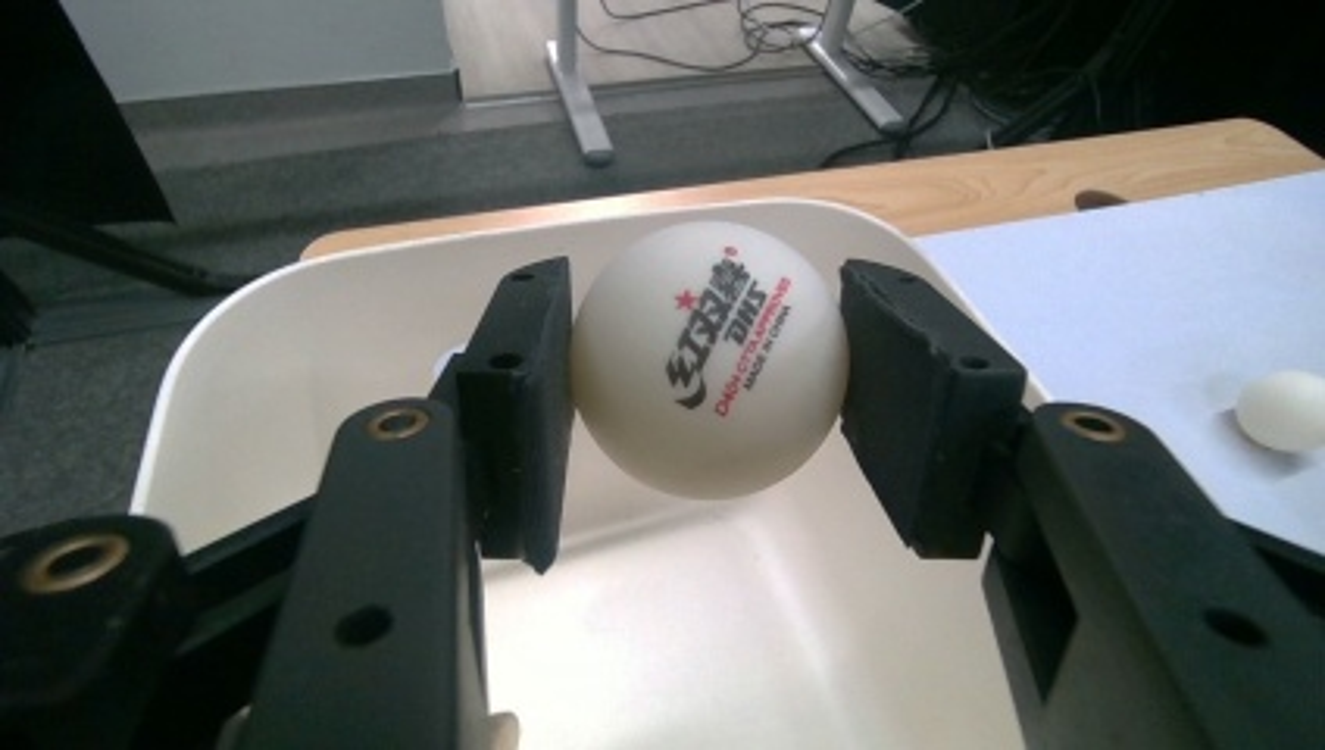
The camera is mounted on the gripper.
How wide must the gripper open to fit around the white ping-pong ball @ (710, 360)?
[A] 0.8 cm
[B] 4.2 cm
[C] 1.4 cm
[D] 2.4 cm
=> [B]
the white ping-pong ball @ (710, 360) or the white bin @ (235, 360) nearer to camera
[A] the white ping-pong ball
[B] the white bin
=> [A]
